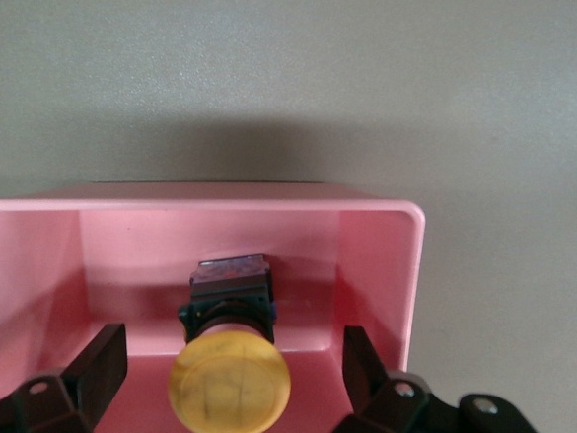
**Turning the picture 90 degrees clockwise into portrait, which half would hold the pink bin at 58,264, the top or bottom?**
top

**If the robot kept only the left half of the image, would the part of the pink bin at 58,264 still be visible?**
yes

